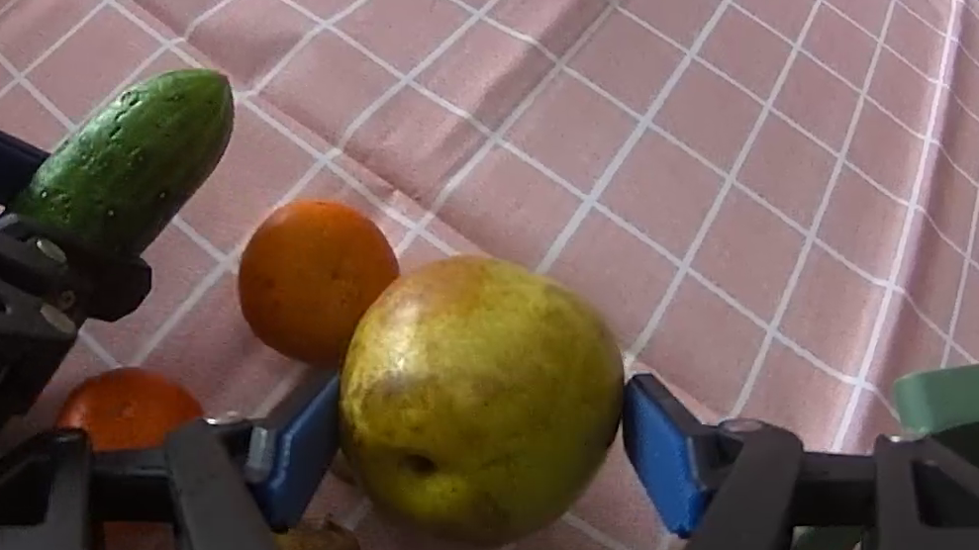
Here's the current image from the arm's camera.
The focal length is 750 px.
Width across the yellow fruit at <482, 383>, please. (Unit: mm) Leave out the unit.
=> 47
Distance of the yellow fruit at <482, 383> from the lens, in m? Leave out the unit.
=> 0.114
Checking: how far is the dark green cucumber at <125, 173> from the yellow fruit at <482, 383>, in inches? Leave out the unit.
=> 4.0
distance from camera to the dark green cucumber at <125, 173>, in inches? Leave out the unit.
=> 6.3
